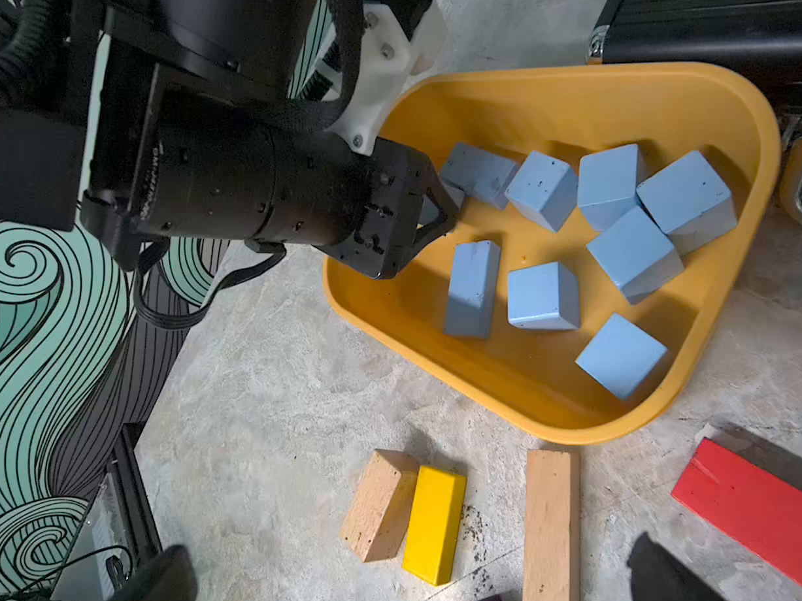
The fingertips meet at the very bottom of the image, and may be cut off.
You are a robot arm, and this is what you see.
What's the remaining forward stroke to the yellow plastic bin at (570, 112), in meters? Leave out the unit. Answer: 0.213
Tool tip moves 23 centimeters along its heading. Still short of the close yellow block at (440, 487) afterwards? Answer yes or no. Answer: No
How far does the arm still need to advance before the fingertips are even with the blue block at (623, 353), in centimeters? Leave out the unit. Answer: 11.6
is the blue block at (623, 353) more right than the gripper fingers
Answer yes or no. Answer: Yes
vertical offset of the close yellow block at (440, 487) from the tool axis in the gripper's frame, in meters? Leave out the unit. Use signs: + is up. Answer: -0.119
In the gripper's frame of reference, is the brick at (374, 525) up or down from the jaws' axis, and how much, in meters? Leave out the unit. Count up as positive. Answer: -0.144
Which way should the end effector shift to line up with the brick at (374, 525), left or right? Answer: left
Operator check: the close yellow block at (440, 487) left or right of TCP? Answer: right
